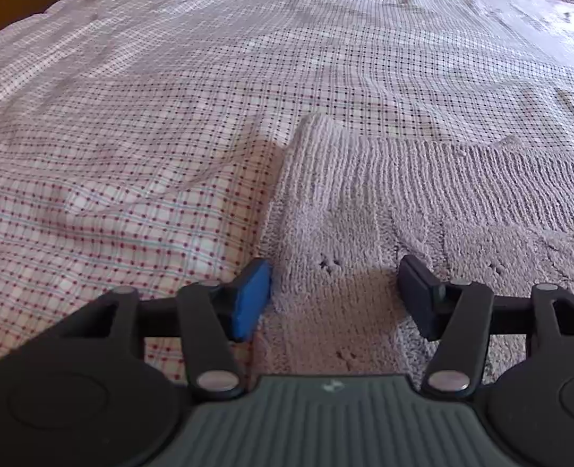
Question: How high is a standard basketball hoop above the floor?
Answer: 10 feet (about 3.05 m)

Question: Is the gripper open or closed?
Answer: The gripper is open.

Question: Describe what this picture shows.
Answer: A black gripper is positioned over a folded, light greyish-lilac piece of fabric lying on a wrinkled checked cloth.

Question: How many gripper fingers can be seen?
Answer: Two fingers

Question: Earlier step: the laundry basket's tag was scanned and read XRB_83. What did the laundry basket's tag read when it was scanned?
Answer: XRB_83

Question: Quick one: the spot at pixel (366, 206) or the checked bedsheet at pixel (116, 110), which is farther out from the camera?
Answer: The checked bedsheet at pixel (116, 110)

Question: What is the distance between the camera and the lilac knitted garment at pixel (487, 205)?
Answer: 19.3 centimeters

